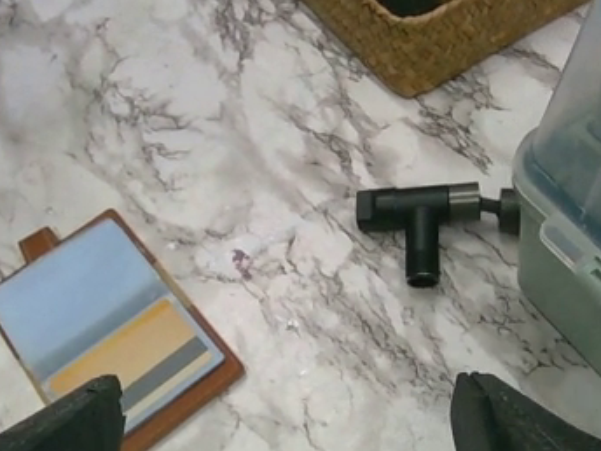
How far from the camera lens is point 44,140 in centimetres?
52.1

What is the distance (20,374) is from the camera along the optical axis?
0.414m

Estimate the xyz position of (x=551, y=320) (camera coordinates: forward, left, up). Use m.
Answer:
(0.381, -0.142, -0.054)

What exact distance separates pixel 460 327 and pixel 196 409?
0.523 feet

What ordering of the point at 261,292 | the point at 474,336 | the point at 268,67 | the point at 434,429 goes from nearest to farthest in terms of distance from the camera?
the point at 434,429 → the point at 474,336 → the point at 261,292 → the point at 268,67

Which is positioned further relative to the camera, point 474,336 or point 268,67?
point 268,67

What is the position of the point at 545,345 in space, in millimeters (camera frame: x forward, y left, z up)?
(380, -140, -68)

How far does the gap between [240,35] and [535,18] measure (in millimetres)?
223

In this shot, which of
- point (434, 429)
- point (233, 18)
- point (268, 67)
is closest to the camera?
point (434, 429)

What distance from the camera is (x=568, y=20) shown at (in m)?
0.523

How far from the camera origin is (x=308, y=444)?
0.366 m

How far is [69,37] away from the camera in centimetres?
58.4

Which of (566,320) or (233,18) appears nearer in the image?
(566,320)

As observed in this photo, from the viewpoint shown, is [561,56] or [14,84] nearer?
[561,56]

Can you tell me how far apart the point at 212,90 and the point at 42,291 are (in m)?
0.198

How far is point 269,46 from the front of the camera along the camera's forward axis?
54.7 centimetres

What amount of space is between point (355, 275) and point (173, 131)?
7.13 inches

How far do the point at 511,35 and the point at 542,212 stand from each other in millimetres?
242

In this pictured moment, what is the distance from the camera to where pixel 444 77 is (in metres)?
0.494

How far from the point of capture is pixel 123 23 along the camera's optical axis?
58.5 centimetres

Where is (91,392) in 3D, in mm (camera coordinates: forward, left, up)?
(131, 41, -32)

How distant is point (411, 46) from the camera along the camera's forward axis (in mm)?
462

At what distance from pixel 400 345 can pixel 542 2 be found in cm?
27.4
